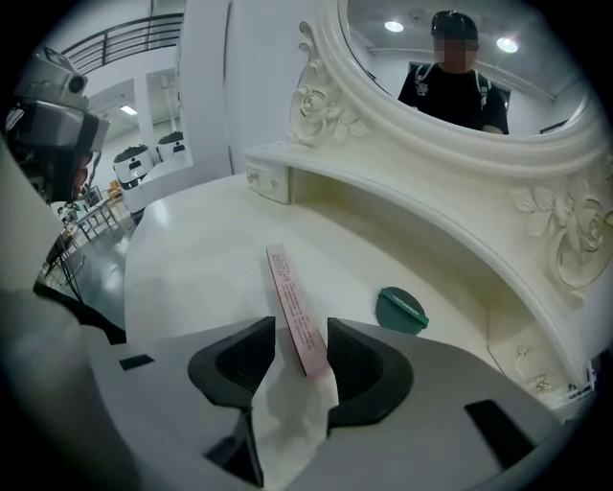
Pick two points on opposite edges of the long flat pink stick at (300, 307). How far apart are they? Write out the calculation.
Physical span ≈ 2.3 cm
Edges: (283, 314), (310, 304)
Span in the image = sqrt((310 - 283)^2 + (314 - 304)^2) = 29 px
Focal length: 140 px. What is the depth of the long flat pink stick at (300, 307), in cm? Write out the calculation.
Distance = focal length * physical span / span in the image = 140 * 2.3 / 29 = 11.1 cm
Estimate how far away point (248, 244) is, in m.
0.193
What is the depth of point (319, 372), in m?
0.078
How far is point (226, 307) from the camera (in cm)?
12.5
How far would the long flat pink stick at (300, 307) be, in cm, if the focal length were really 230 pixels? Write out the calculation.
Distance = focal length * physical span / span in the image = 230 * 2.3 / 29 = 18.2 cm
